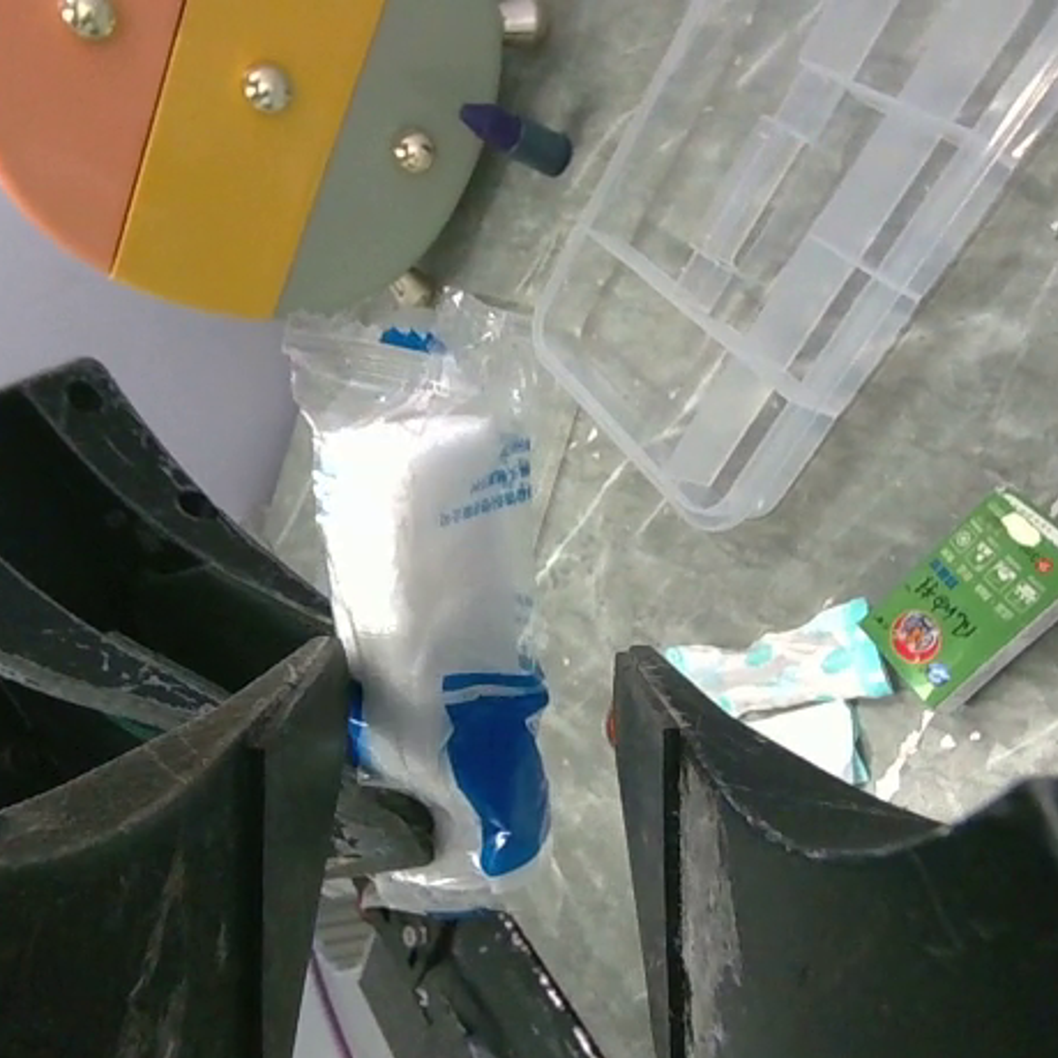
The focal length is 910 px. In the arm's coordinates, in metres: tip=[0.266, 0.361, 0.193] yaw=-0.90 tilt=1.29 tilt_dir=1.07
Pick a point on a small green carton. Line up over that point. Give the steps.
Small green carton: at (1010, 575)
Where the gripper would land: (498, 649)
Error right in the image ≈ 0.011 m
Error up in the image ≈ 0.027 m
Image right, in the arm's axes = (cos(yaw), sin(yaw)) = (cos(-0.90), sin(-0.90)) = (0.622, -0.783)
Image up, in the arm's axes = (-sin(yaw), cos(yaw)) = (0.783, 0.622)
Move = error right × image right + error up × image up = 0.011 × (0.622, -0.783) + 0.027 × (0.783, 0.622) = (0.028, 0.008) m
Goal = tip + move = (0.266, 0.361) + (0.028, 0.008) = (0.294, 0.369) m
Length of the move = √(0.028² + 0.008²) = 0.029 m
Already lined up (within 0.02 m)? 0.029 ≥ 0.02, so no
